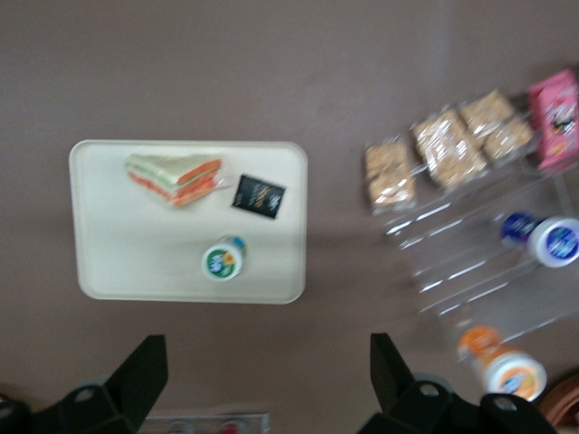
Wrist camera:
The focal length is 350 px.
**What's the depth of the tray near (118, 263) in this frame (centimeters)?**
I'd say 58.8 centimeters.

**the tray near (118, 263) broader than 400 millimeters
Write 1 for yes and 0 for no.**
0

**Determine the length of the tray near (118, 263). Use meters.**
It comes to about 0.387 meters.

